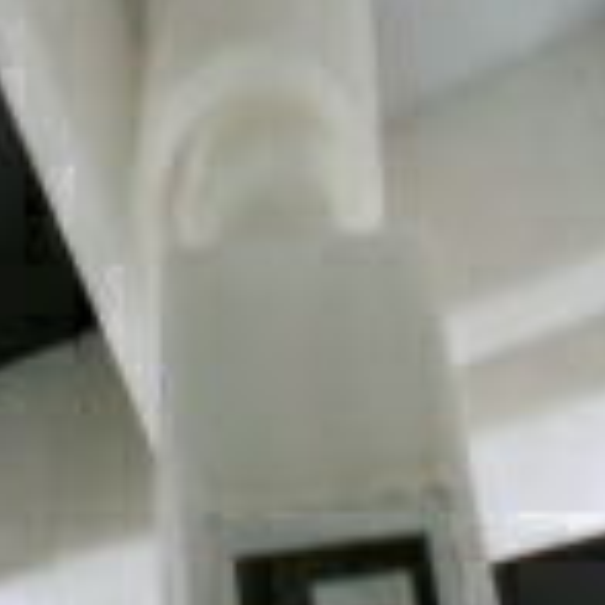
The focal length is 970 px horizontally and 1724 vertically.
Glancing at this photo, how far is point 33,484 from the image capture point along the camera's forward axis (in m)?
0.172

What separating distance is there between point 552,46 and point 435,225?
0.024m

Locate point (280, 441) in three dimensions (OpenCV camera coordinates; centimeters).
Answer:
(-0.2, 0.8, 10.2)

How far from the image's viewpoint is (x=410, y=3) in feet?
0.484

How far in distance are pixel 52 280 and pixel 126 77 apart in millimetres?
46

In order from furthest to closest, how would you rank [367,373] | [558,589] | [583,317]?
[558,589] → [583,317] → [367,373]

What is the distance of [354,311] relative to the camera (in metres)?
0.109

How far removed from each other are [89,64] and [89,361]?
5.7cm

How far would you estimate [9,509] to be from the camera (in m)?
0.172

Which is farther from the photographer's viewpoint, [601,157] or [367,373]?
[601,157]

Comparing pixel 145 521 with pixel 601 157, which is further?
pixel 145 521

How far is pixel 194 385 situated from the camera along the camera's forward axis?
0.103 m

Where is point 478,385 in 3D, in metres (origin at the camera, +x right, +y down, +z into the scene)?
(0.027, 0.007, 0.150)

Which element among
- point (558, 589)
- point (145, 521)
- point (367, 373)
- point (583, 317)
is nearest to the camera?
point (367, 373)

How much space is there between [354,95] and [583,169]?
0.037 m

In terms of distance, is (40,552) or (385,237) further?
(40,552)

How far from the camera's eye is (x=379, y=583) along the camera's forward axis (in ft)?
0.318

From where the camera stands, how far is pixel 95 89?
0.426ft

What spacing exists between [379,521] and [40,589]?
3.46 inches

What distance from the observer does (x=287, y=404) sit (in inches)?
4.07

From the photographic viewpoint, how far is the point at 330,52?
0.121 meters

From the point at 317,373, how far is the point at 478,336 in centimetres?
4.1

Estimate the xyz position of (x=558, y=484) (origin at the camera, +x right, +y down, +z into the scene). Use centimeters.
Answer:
(3.9, 1.6, 15.3)
